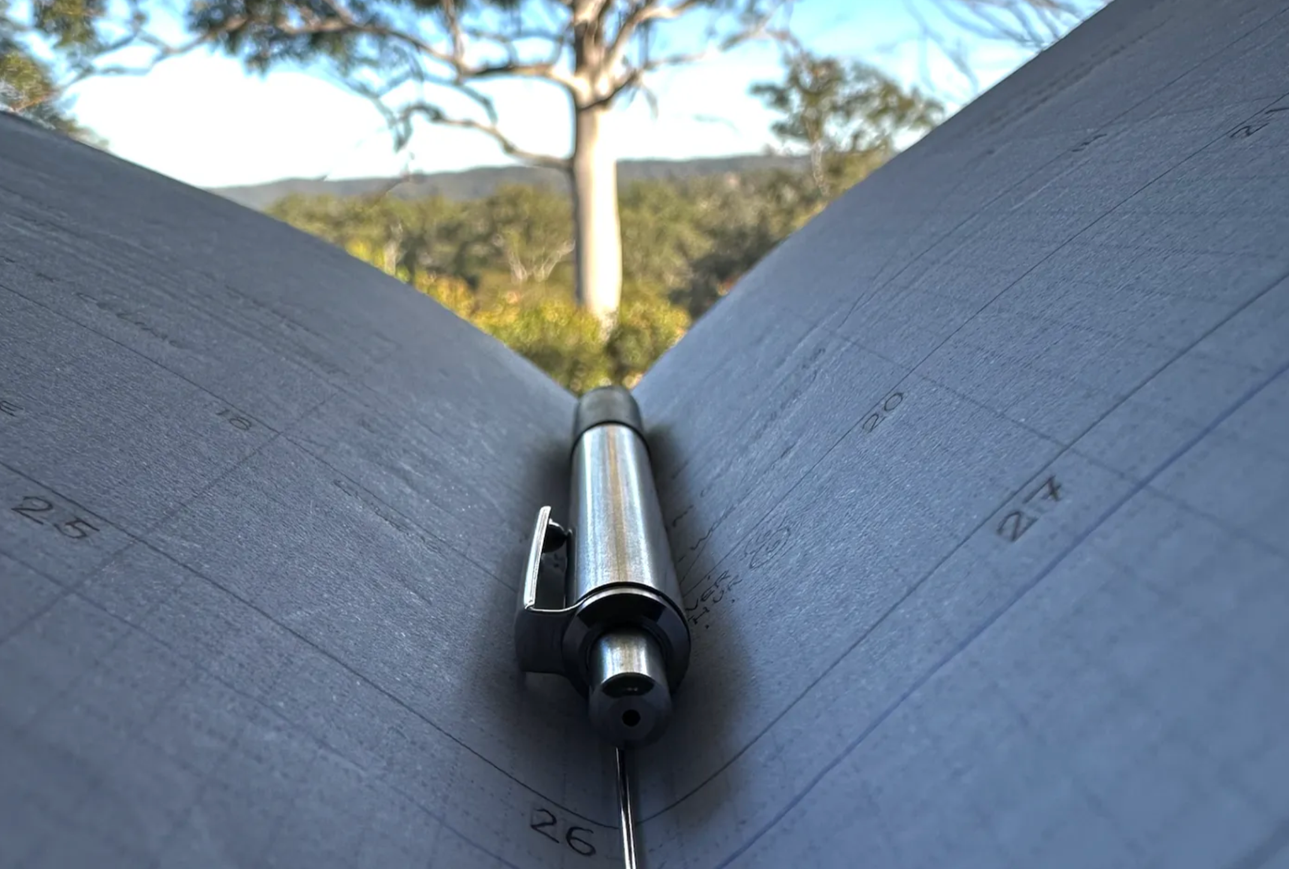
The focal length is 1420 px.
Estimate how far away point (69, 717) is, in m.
0.130
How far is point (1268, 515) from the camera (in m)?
0.130
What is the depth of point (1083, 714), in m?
0.129
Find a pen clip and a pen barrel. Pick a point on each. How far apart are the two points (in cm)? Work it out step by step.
Pen clip: at (535, 616), depth ≈ 14.0 cm
Pen barrel: at (622, 575), depth ≈ 14.0 cm
Offset across the image ≈ 0.9 cm
Depth offset = 14.0 − 14.0 = 0.0 cm
Total distance = √(offset across the image² + depth offset²) = √(0.9² + 0.0²) = 0.9 cm
